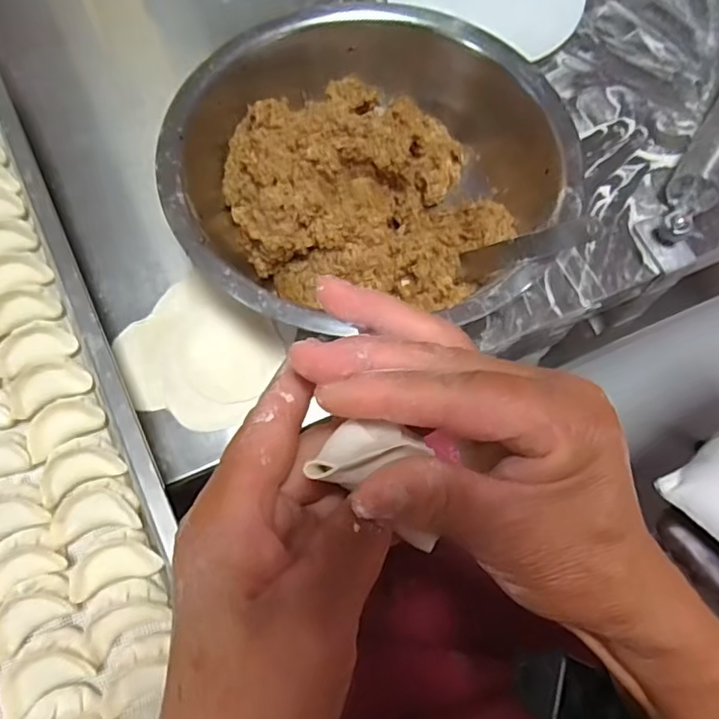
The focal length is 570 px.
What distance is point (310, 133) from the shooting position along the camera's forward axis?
1.283ft

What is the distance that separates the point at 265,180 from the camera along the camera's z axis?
405 millimetres

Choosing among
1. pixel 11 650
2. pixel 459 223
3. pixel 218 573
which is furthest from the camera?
pixel 459 223

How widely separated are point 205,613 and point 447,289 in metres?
0.303

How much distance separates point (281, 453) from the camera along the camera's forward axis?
0.191m

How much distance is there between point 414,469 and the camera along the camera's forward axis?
179 millimetres

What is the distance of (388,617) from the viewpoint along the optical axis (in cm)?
39.2

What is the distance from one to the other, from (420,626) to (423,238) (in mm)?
271

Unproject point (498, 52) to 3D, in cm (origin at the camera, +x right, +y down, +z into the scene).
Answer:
(10.4, -23.1, 43.2)

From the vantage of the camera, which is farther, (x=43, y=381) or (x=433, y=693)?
(x=43, y=381)

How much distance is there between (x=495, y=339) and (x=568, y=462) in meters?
0.265

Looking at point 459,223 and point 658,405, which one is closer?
point 459,223

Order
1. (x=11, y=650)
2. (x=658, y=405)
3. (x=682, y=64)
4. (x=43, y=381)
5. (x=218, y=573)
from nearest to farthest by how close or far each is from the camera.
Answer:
1. (x=218, y=573)
2. (x=11, y=650)
3. (x=43, y=381)
4. (x=682, y=64)
5. (x=658, y=405)

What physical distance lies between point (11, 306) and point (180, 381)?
0.135 m

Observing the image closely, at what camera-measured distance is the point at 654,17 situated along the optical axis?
57.9 centimetres

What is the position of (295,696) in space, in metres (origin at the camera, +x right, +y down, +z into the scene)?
(-0.017, 0.090, 0.151)

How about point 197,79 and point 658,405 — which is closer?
point 197,79

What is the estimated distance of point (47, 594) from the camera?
334mm

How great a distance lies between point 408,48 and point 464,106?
0.208 ft

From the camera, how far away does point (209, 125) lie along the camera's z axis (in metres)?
0.431

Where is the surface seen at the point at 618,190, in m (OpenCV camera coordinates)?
(0.221, -0.144, 0.490)

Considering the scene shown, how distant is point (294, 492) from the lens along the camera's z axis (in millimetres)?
201

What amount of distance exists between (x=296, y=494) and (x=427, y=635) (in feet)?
0.764
